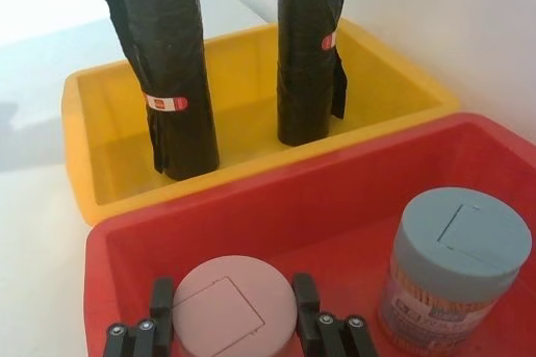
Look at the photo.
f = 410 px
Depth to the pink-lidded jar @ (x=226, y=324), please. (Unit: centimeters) Looks like 16 cm.
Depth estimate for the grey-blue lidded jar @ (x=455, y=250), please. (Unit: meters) Somewhere near 0.16 m.
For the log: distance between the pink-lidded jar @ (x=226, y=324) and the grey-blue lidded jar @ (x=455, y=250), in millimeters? Best guess: 96 mm.
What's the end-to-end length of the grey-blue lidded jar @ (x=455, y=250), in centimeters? 9 cm.
